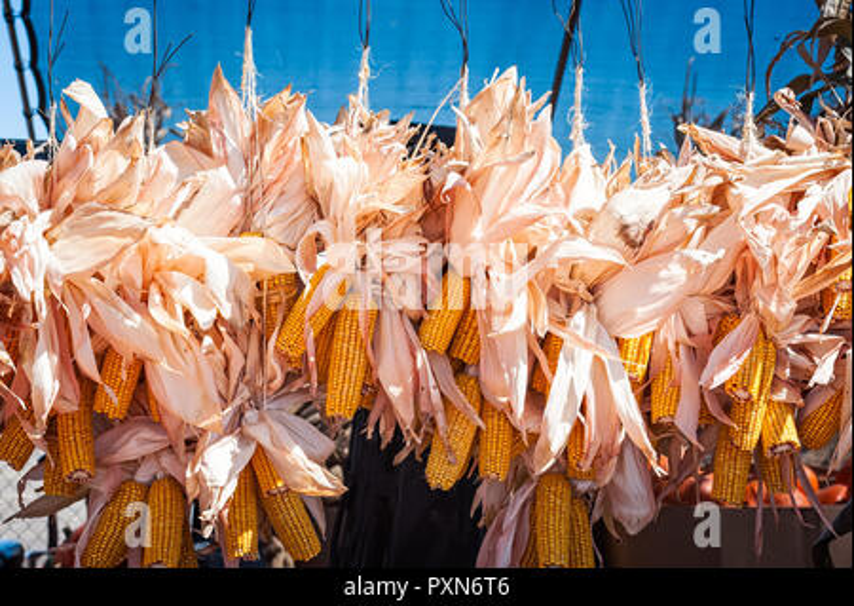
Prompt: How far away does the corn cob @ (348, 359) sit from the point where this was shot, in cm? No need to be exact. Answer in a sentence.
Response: The corn cob @ (348, 359) is at a depth of 136 cm.

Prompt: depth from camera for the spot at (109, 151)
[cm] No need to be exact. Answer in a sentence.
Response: In camera coordinates, the spot at (109, 151) has a depth of 134 cm.

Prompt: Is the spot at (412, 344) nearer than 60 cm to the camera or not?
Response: No

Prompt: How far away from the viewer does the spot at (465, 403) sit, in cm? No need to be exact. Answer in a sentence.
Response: From where the picture was taken, the spot at (465, 403) is about 138 cm away.

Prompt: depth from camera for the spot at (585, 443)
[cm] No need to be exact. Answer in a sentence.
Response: Along the camera's viewing axis, the spot at (585, 443) is 136 cm out.

